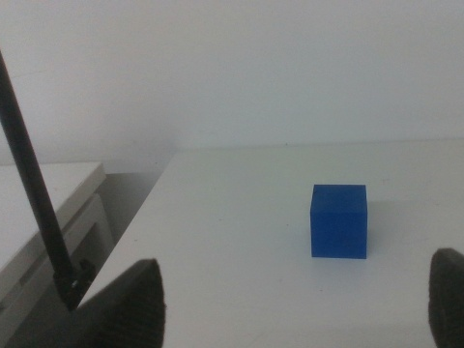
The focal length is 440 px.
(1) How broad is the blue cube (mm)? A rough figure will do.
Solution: I'd put it at 50 mm.
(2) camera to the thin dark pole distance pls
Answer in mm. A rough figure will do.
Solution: 416 mm or so.
